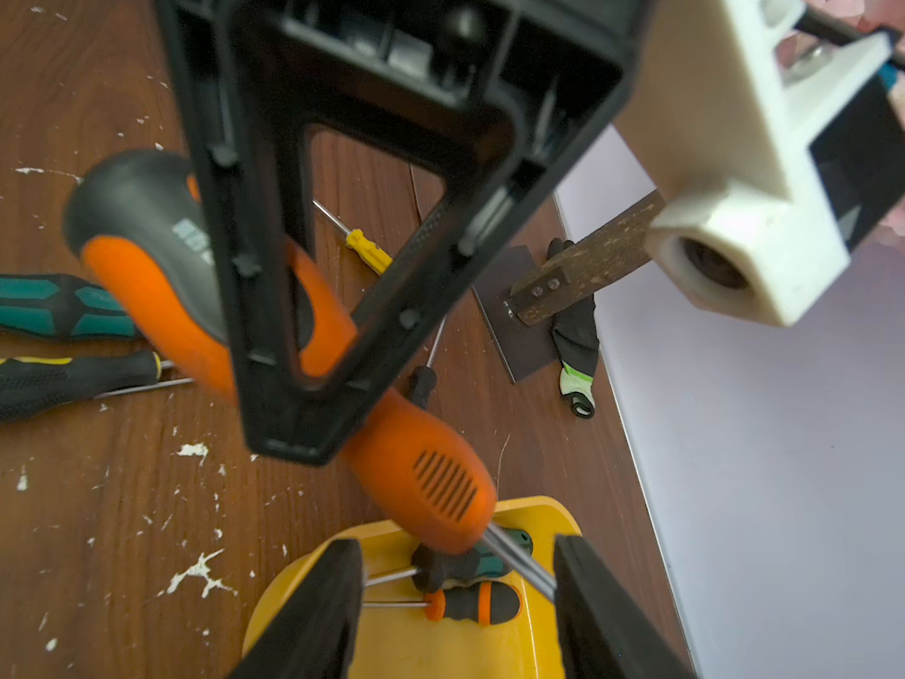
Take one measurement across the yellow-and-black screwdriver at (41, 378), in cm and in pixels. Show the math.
Real span ~ 2.3 cm
Edge pixels: (38, 358), (47, 409)
Span in pixels = sqrt((47 - 38)**2 + (409 - 358)**2) = 52 px
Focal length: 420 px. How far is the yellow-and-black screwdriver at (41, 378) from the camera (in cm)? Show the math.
Depth = focal length * real span / span in pixels = 420 * 2.3 / 52 = 18.6 cm
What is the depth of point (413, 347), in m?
0.076
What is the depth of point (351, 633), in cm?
9.3
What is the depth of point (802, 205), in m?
0.088
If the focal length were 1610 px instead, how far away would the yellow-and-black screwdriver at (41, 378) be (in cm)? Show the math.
Depth = focal length * real span / span in pixels = 1610 * 2.3 / 52 = 71.2 cm
